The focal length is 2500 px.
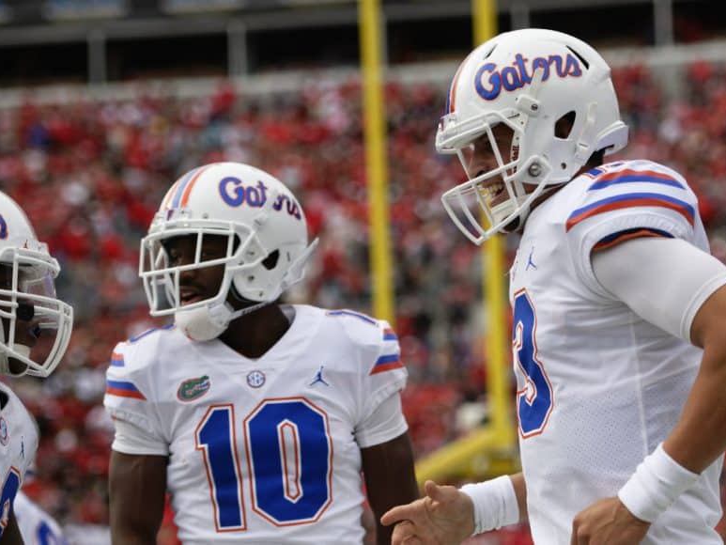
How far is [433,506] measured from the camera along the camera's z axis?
182 inches

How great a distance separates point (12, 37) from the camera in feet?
125

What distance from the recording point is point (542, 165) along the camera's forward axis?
4533mm

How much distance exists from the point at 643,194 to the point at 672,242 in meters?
0.15

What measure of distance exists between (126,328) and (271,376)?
57.3ft

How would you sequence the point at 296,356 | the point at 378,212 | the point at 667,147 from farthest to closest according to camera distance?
the point at 667,147
the point at 378,212
the point at 296,356

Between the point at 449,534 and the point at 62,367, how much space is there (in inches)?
691

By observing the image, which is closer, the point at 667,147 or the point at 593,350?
the point at 593,350

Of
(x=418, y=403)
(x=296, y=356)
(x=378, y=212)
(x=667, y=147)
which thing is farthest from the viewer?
(x=667, y=147)

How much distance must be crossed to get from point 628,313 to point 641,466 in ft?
1.26

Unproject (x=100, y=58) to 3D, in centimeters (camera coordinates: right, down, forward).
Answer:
(-394, -320, 3735)

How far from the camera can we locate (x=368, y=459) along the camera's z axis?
5.77m

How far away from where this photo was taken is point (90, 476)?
19.8 metres

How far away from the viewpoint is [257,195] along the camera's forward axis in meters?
5.90

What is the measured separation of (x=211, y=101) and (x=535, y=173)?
28.4 metres

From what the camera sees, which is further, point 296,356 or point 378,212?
point 378,212

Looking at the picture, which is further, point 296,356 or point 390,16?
point 390,16

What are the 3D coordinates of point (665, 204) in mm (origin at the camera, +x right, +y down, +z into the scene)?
(475, -107, 3931)

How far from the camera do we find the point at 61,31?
125 feet

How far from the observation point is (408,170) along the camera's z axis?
27620 millimetres

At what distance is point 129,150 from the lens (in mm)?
30788

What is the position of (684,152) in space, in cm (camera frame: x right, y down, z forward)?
(339, -126, 2638)

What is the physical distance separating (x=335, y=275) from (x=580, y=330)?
19.1 meters
